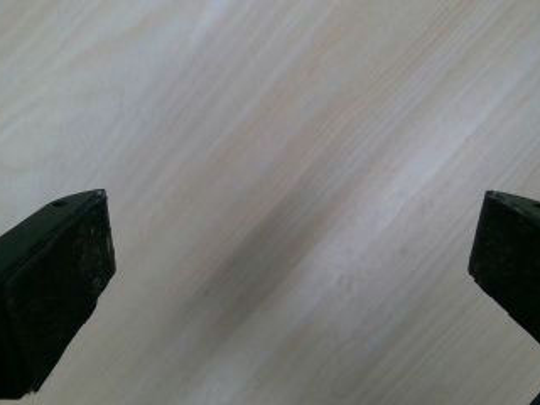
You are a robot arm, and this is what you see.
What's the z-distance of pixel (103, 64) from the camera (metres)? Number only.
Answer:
0.158
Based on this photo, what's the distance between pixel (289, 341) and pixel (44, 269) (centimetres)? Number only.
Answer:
12.0
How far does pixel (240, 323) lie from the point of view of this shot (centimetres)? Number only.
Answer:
16.2
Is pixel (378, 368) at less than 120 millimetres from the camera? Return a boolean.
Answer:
False
